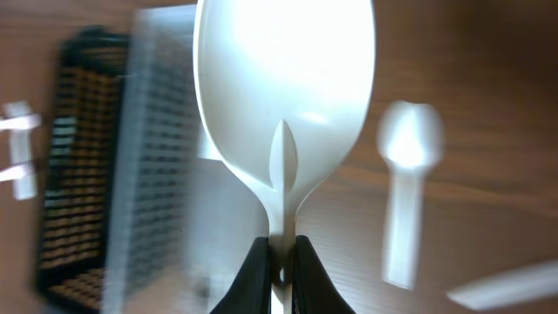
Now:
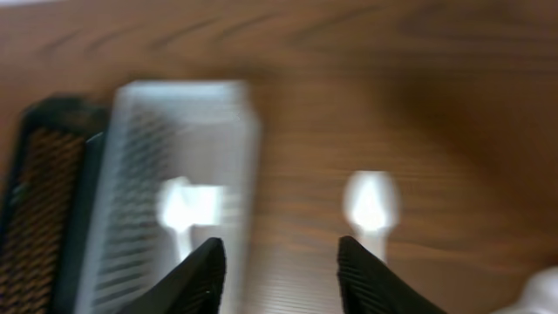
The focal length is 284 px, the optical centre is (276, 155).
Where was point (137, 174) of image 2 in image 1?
[163, 105]
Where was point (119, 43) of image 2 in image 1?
out of view
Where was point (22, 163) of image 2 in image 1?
[62, 97]
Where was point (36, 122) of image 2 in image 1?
[70, 57]
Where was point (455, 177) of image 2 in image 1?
[519, 109]
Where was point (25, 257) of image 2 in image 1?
[75, 184]
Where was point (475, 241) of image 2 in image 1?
[536, 183]
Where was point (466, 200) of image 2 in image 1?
[531, 135]
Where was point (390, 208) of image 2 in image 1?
[431, 145]
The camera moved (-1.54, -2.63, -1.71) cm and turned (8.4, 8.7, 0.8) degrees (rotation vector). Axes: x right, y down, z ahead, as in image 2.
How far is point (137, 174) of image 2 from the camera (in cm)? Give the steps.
In image 1: (163, 105)
Lens distortion: small
With the camera's turn undone = (163, 105) rotated by (-8.4, -8.7, -0.8) degrees = (111, 147)
Parallax in y = 147 − 174 = -27 px
Pixels from centre = 147 − 155 = -8 px
Depth = (focal length × move down − pixels from centre × move ahead) ÷ parallax = (284 × (-2.63) − (-8) × (-1.71)) ÷ (-27) = (-746.92 − 13.68) ÷ (-27) = -760.6 ÷ (-27) = 28.2 cm
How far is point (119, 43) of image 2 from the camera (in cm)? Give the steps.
In image 1: out of view, so can't triangulate
Depth by eye ≈ 40.9 cm
